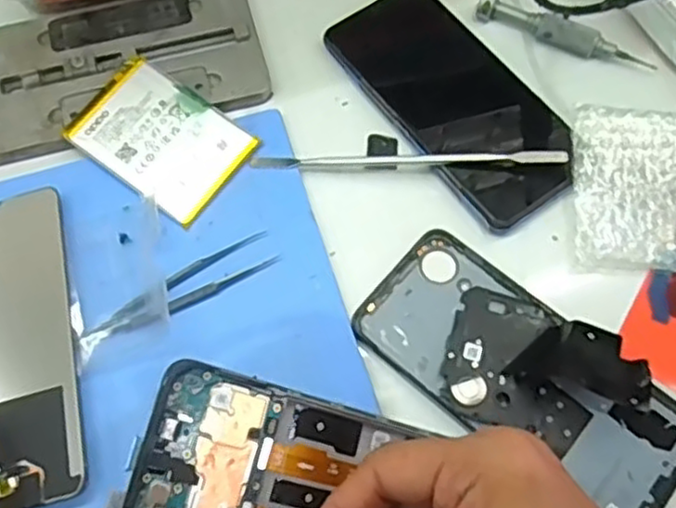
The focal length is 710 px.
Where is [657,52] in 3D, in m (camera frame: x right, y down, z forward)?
(0.191, -0.120, 0.427)

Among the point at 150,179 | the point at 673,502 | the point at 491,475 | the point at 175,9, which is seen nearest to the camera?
the point at 491,475

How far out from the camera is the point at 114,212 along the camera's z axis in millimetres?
373

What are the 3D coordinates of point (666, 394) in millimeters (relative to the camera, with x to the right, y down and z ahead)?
(158, 68, 348)

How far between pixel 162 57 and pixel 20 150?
9.6 centimetres

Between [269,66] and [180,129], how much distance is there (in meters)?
0.07

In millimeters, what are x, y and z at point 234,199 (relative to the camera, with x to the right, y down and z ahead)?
(-56, -30, 379)

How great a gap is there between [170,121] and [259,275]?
10.4 centimetres

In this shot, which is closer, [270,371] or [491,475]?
[491,475]

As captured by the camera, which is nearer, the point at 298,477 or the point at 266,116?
the point at 298,477

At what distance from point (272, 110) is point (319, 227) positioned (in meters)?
0.08

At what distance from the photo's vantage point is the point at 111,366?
340 millimetres

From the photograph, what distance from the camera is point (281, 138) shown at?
0.39 metres

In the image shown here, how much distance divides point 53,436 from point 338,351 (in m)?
0.14

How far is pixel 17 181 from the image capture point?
0.38 metres

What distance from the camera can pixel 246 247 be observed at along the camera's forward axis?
14.53 inches

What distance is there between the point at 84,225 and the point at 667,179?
30.7 cm

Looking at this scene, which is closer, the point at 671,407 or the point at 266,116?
the point at 671,407

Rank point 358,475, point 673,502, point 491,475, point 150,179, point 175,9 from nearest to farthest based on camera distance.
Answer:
point 491,475
point 358,475
point 673,502
point 150,179
point 175,9

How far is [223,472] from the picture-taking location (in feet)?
0.85

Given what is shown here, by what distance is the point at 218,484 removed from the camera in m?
0.26

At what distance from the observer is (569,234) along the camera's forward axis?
15.01 inches

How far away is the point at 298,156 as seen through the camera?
0.40 metres
